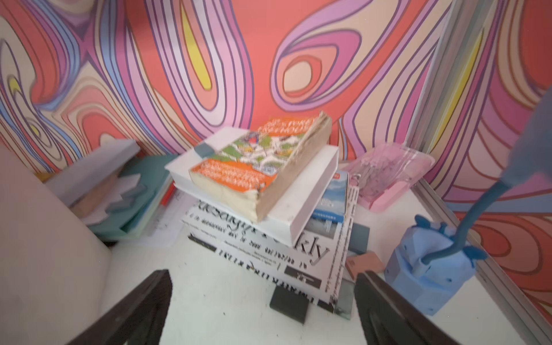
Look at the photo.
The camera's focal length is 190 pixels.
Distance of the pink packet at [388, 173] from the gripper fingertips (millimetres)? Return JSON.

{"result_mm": 379}

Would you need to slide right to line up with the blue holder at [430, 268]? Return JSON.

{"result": true}

